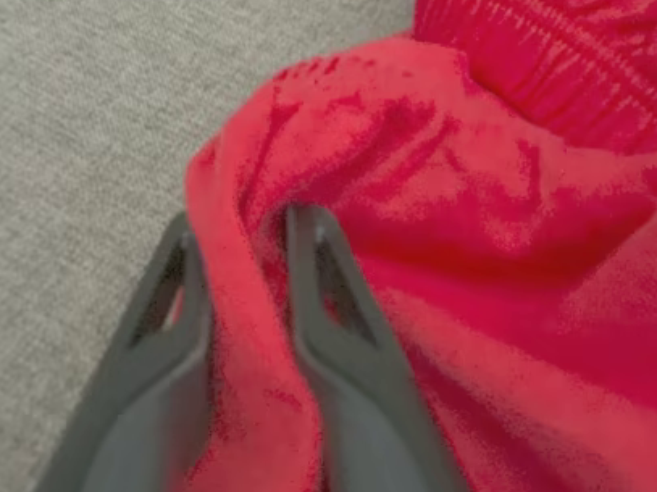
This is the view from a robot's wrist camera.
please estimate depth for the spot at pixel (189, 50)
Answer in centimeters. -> The depth is 16.4 centimeters.
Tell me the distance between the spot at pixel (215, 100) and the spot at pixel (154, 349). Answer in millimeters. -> They're about 86 millimeters apart.
